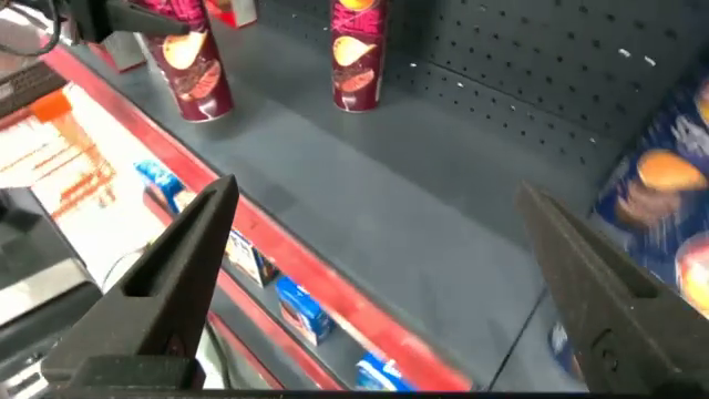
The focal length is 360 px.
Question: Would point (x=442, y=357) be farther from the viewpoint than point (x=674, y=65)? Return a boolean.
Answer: false

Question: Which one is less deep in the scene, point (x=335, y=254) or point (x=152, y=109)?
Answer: point (x=335, y=254)

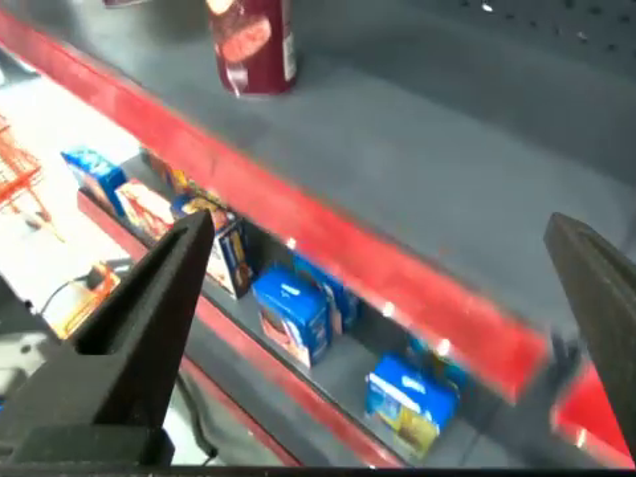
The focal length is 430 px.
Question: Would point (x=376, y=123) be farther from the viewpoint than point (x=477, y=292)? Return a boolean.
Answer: true

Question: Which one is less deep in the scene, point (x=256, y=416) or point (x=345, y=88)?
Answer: point (x=345, y=88)

